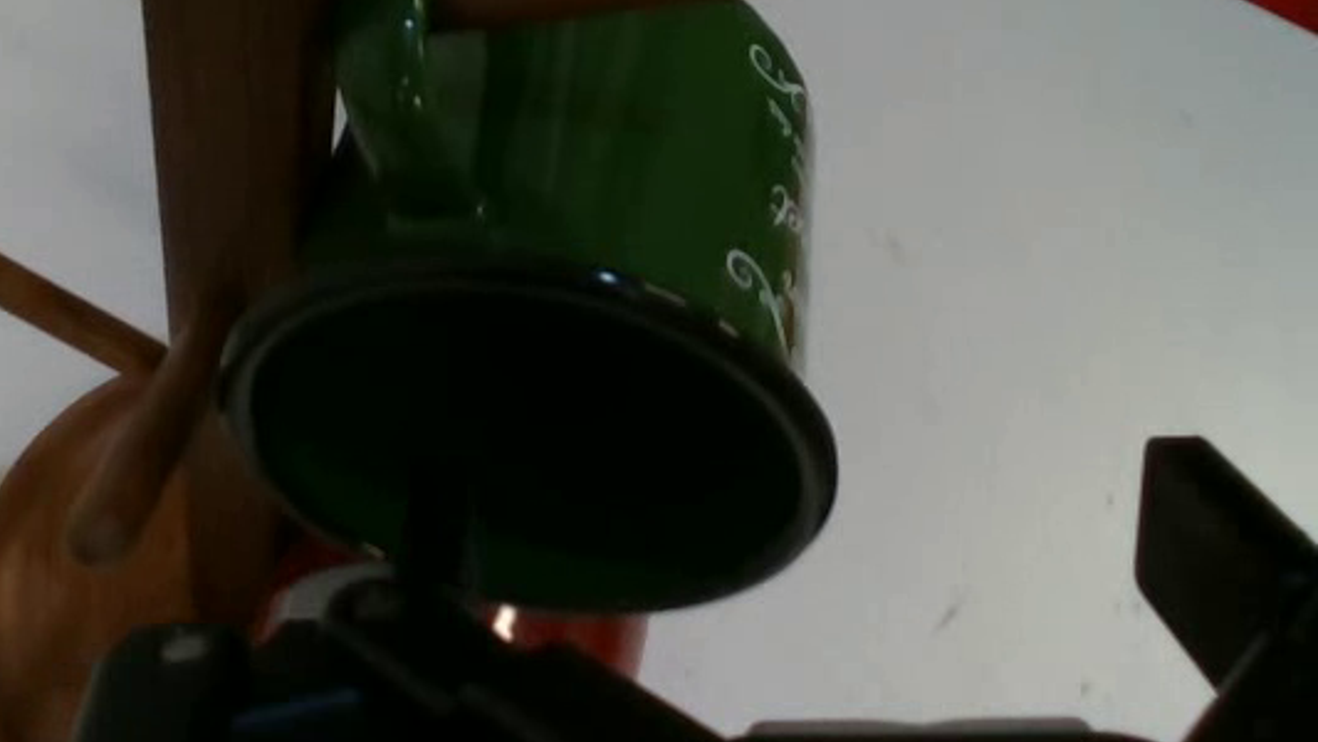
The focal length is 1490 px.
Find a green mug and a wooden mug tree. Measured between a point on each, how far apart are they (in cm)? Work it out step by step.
Green mug: pixel (535, 337), depth ≈ 25.4 cm
Wooden mug tree: pixel (127, 523), depth ≈ 20.4 cm
Offset across the image ≈ 5.9 cm
Depth offset = 25.4 - 20.4 = 5.0 cm
Distance = √(offset across the image² + depth offset²) = √(5.9² + 5.0²) = 7.7 cm
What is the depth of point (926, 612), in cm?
46.3
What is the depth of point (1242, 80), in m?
0.610
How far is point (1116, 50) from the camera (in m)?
0.610
